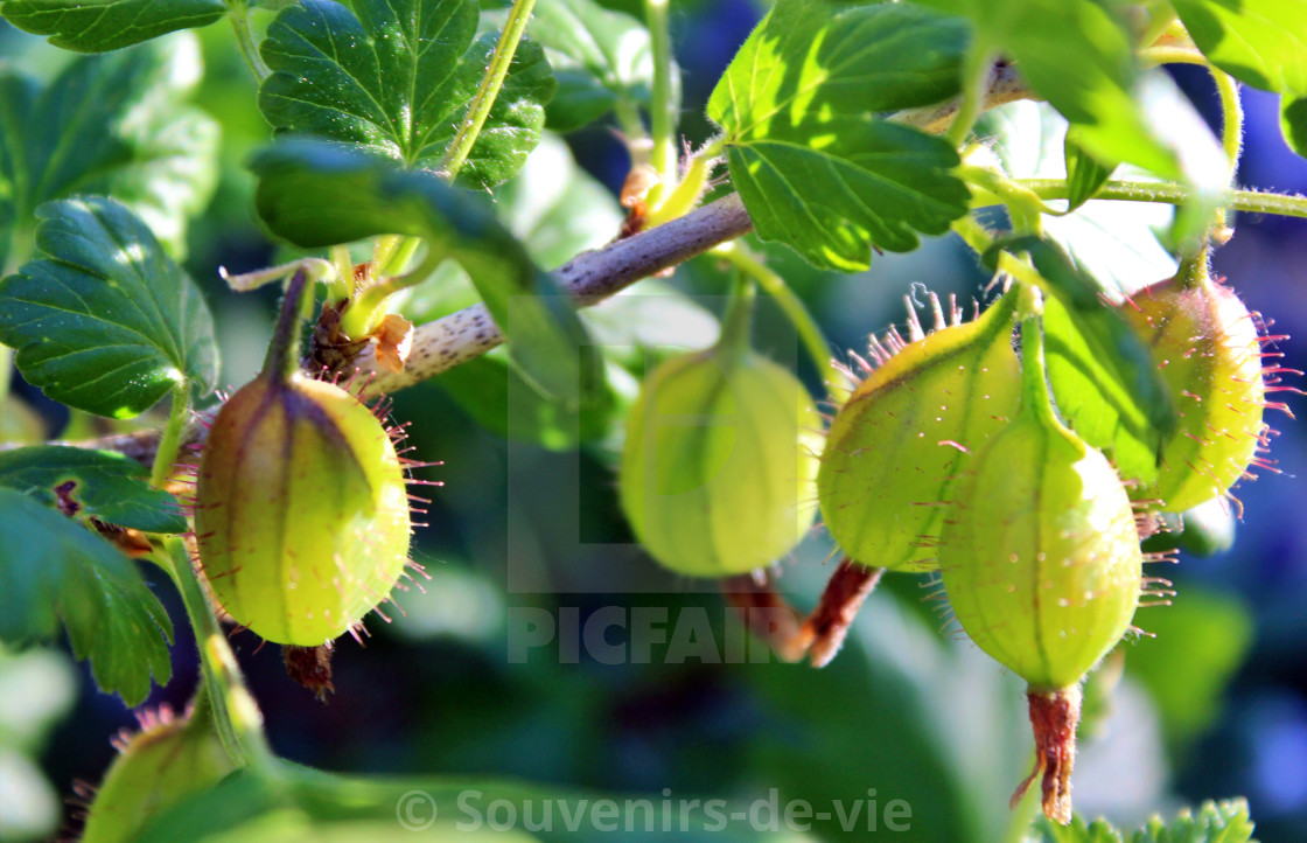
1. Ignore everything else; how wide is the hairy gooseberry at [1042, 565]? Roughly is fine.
12 millimeters.
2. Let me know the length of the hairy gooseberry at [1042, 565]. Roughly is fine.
31 millimeters.
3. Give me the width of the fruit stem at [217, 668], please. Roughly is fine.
2 millimeters.
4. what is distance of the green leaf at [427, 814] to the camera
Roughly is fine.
91 millimeters.
